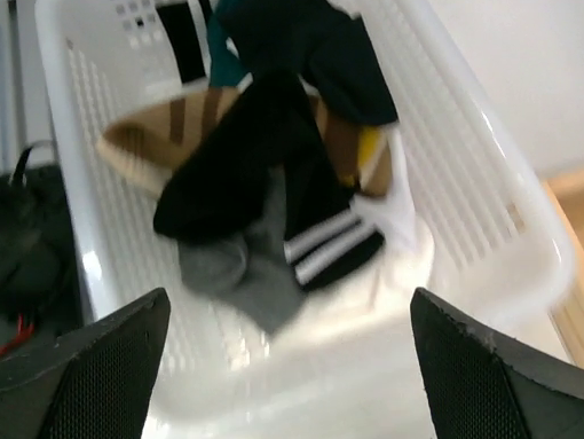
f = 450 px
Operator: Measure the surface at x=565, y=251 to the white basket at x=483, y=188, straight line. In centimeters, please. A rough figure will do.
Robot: ~7 cm
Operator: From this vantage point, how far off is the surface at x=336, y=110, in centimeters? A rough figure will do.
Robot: ~35 cm
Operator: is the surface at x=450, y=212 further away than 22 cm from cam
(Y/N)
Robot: Y
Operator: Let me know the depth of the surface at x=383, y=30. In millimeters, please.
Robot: ~357 mm
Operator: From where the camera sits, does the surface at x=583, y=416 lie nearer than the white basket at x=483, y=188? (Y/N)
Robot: Y
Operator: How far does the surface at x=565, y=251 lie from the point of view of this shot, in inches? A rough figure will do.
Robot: ~10 in
